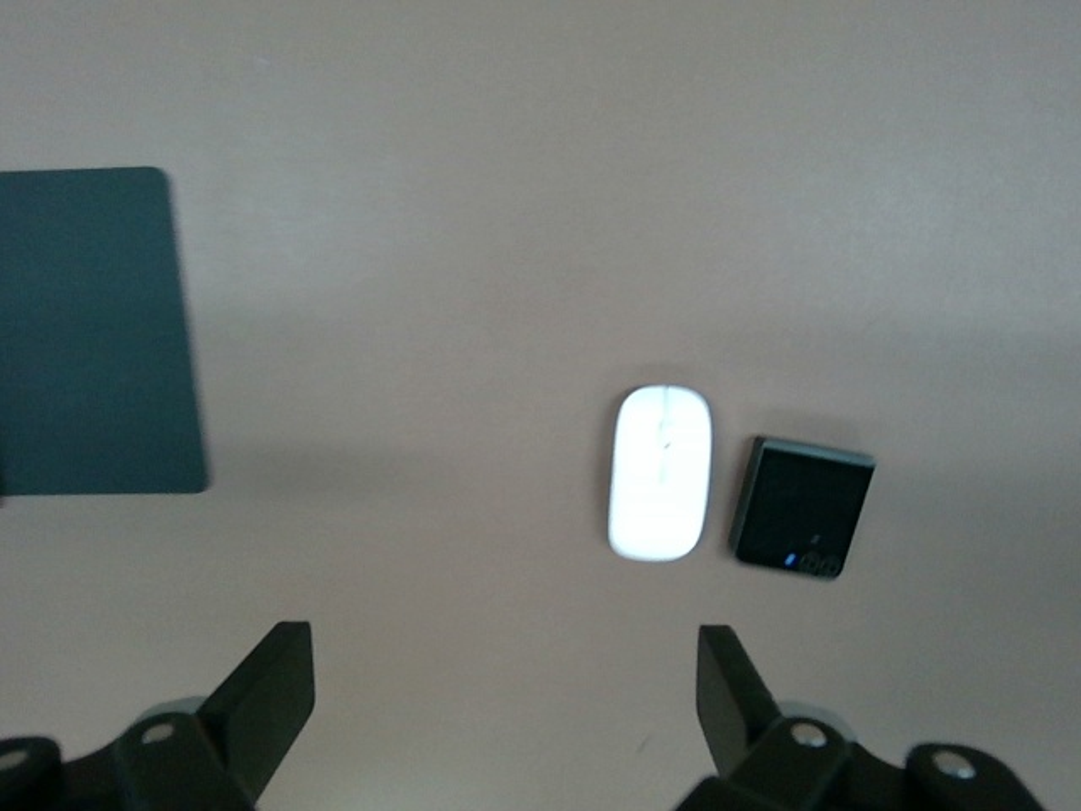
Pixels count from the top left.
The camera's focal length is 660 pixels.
[request] camera frame: the location of the mouse at (657, 470) relative to the phone at (803, 506), as left/right, up/down, forward/back distances? Use centimeters. A rough figure will do. Use signs: + is right and up and forward.
[reply] (-9, 2, -1)
[request] In this gripper camera view, is the mouse at (657, 470) too wide to fit between fingers that open to 4.1 cm?
[reply] yes
[request] Is the phone at (803, 506) narrow enough to fit between the fingers when they open to 13 cm?
[reply] yes
